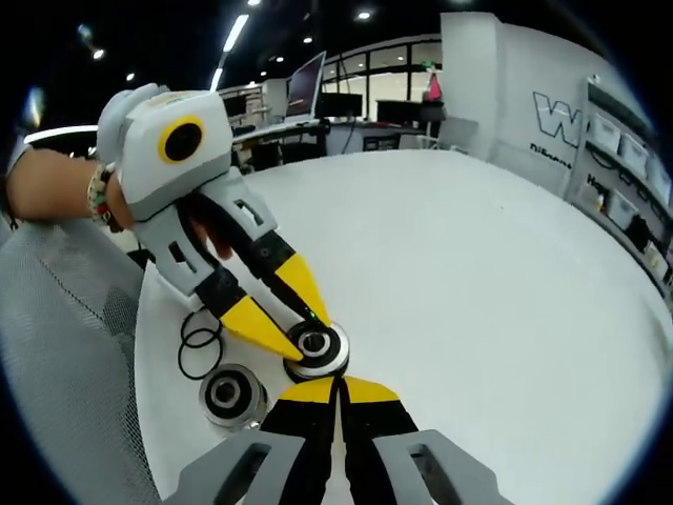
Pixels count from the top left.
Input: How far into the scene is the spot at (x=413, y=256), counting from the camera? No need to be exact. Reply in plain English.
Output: The range from the camera to the spot at (x=413, y=256) is 226 mm.
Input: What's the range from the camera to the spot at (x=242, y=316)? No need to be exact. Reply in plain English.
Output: The spot at (x=242, y=316) sits 109 mm from the camera.
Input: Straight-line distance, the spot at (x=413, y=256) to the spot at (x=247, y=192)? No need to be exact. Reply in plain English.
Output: Measured point to point, the spot at (x=413, y=256) and the spot at (x=247, y=192) are 172 mm apart.
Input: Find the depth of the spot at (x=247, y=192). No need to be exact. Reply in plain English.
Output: The spot at (x=247, y=192) has a depth from the camera of 132 mm.
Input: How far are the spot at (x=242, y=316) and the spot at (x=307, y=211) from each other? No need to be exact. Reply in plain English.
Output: The direct distance between the spot at (x=242, y=316) and the spot at (x=307, y=211) works out to 227 mm.
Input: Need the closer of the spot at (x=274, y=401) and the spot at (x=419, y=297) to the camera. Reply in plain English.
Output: Between the spot at (x=274, y=401) and the spot at (x=419, y=297), the lens is nearest to the spot at (x=274, y=401).
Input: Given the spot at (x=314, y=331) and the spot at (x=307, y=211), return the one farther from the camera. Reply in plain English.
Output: Of the spot at (x=314, y=331) and the spot at (x=307, y=211), the one farther from the camera is the spot at (x=307, y=211).
